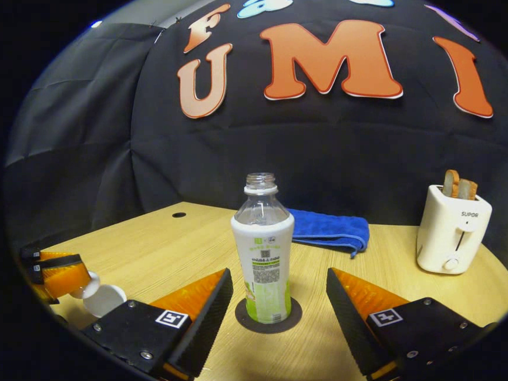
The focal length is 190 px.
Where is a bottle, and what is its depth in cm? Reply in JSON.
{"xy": [263, 251], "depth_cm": 15.0}
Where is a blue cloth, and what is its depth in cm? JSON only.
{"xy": [331, 229], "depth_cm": 40.4}
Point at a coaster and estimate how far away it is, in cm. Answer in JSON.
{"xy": [271, 327], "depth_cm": 18.6}
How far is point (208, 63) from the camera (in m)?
0.500
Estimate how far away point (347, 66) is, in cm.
33.3
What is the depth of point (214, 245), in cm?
41.5
